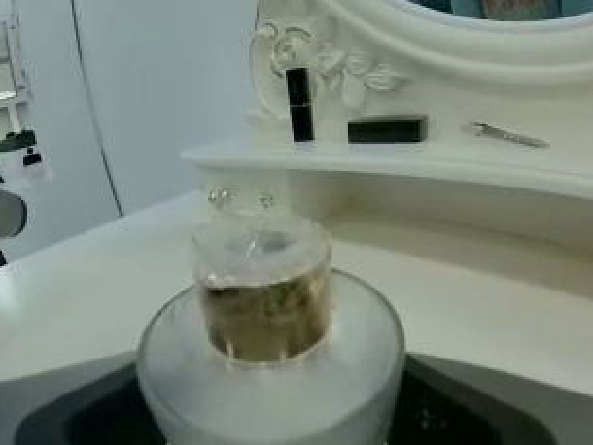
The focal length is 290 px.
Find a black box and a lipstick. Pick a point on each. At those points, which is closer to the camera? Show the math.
Black box: pixel (385, 129), depth ≈ 23.2 cm
Lipstick: pixel (300, 105), depth ≈ 28.6 cm
Depths: 23.2 < 28.6
Closer: black box
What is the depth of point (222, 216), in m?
0.353
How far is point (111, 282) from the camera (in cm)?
28.0
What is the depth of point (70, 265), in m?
0.329
